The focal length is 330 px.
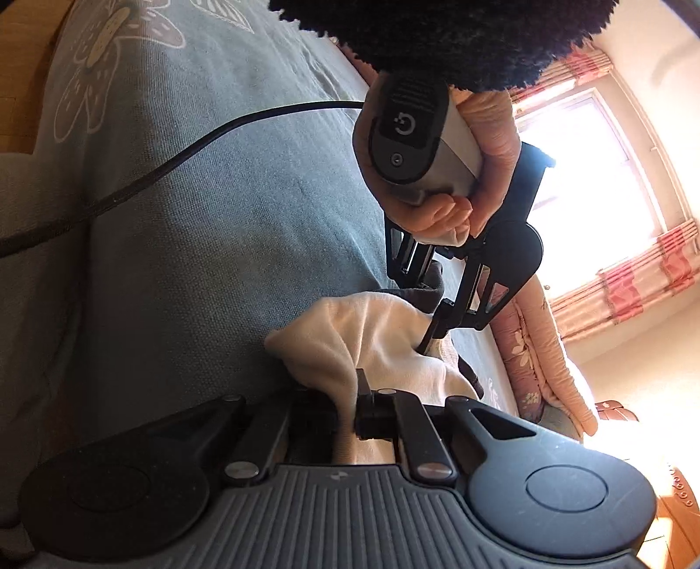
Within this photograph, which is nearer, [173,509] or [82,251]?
[173,509]

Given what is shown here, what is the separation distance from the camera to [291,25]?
476mm

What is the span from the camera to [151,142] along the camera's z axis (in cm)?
11.2

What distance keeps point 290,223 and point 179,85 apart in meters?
0.11

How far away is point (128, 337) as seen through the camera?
3.48 inches

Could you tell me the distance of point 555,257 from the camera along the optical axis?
2.26m

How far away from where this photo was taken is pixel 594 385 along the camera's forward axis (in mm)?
1791

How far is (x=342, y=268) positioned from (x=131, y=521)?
0.659 feet

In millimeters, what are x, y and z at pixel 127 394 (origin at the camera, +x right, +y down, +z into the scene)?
(-65, 29, 82)

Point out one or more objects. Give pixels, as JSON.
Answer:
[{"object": "bright window", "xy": [590, 174]}, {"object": "black cable", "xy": [174, 161]}, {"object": "fuzzy dark sleeve", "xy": [437, 34]}, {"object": "cream cloth", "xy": [359, 337]}]

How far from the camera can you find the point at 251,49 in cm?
24.9

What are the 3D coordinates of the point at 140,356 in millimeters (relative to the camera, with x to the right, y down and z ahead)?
(-64, 17, 90)

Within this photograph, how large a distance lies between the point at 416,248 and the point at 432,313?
51 mm

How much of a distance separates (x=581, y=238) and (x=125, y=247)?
295.0cm

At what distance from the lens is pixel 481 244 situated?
192 mm

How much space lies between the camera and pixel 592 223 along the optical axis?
205.7 centimetres

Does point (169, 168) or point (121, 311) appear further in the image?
point (169, 168)

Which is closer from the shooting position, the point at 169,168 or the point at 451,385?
the point at 169,168
